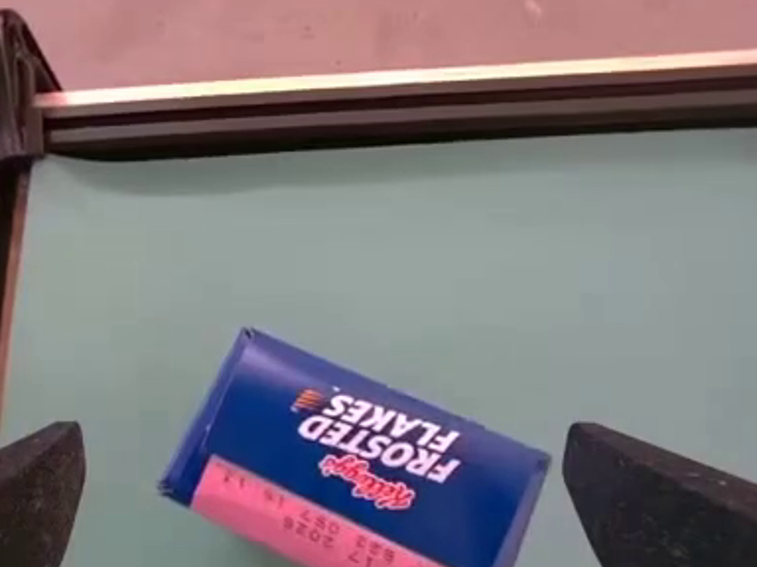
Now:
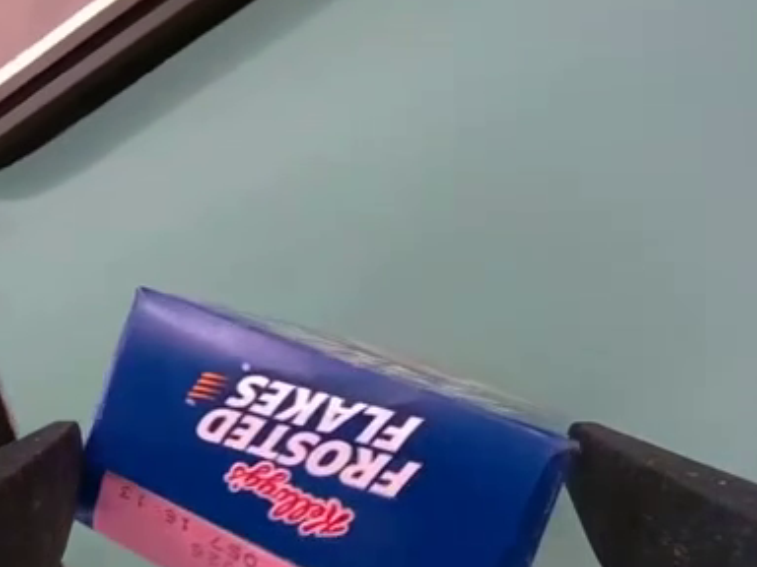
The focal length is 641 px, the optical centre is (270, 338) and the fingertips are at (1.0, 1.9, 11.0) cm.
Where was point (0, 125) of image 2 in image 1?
[124, 130]
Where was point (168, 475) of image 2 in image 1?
[271, 463]
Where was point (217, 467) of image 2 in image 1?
[313, 457]
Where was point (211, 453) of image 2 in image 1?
[309, 447]
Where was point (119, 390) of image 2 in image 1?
[232, 396]
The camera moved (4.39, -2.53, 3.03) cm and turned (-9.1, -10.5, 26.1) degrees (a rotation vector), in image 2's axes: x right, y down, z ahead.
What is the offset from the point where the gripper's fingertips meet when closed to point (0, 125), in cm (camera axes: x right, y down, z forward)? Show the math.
Match in image 1: (124, 130)
Lens distortion: small
With the camera's turn undone = (124, 130) rotated by (9.1, 10.5, -26.1) degrees = (135, 87)
Parallax in x = 135 - 0 = 135 px
Pixels from centre = 135 - 270 = -135 px
Depth = (focal length × move right - pixels from centre × move ahead) / parallax = (641 × 4.39 - (-135) × 3.03) / 135 = (2813.99 - (-409.05)) / 135 = 3223.04 / 135 = 23.9 cm
Right of the camera ≈ -10.1 cm
Down from the camera ≈ -8.1 cm
From the fingertips = (right, down, depth) - fingertips = (-10.1, -8.1, 23.9) - (1.0, 1.9, 11.0) = (-11.1, -10.0, 12.9) cm
Is that point where the fingertips would close? no
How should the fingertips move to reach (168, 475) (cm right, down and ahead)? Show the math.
Match in image 1: (271, 463)
Lens distortion: small
With the camera's turn undone = (271, 463) rotated by (9.1, 10.5, -26.1) degrees = (418, 325)
Parallax in x = 418 - 168 = 250 px
Pixels from centre = 418 - 270 = 148 px
Depth = (focal length × move right - pixels from centre × move ahead) / parallax = (641 × 4.39 - 148 × 3.03) / 250 = (2813.99 - 448.44) / 250 = 2365.55 / 250 = 9.5 cm
Right of the camera = (x - centre x) × depth / focal length = (168 - 270) × 9.5 / 641 = -1.5 cm
Down from the camera = (y - centre y) × depth / focal length = (475 - 338) × 9.5 / 641 = 2.0 cm
From the fingertips = (right, down, depth) - fingertips = (-1.5, 2.0, 9.5) - (1.0, 1.9, 11.0) = (-2.5, 0.1, -1.5) cm
Is that point where the fingertips would close? maybe
